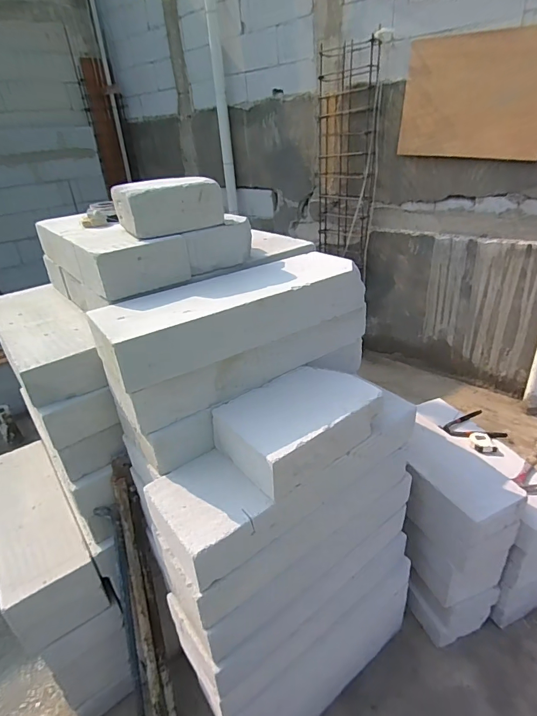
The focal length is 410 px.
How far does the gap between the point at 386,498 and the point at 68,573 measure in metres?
0.81

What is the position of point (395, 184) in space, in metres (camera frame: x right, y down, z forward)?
(0.787, -1.075, 2.557)

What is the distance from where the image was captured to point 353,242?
283.3 cm

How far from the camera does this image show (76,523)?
113.6cm

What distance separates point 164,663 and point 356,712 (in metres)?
0.57

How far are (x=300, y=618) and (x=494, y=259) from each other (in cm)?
213.9

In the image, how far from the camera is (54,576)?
1.02 meters

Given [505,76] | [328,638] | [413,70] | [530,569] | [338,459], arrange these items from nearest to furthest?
[338,459] → [328,638] → [530,569] → [505,76] → [413,70]

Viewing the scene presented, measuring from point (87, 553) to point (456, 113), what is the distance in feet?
8.44

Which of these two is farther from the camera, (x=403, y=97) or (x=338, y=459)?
(x=403, y=97)

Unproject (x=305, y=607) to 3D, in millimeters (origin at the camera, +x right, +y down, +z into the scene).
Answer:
(87, 578, 956)

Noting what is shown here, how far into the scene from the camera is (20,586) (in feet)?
3.46

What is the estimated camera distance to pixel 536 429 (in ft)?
7.39

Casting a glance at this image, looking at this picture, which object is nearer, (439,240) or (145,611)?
(145,611)

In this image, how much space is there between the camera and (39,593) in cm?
100.4

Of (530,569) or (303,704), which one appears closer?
(303,704)

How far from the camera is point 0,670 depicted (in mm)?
1481

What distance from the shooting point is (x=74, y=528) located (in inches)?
44.38

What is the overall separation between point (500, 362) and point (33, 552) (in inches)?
98.40

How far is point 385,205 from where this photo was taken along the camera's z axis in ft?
8.70

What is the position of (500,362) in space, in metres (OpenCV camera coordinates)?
(1.394, 0.024, 2.483)

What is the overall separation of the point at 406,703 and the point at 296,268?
1270 mm

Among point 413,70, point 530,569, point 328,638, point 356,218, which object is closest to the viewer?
point 328,638
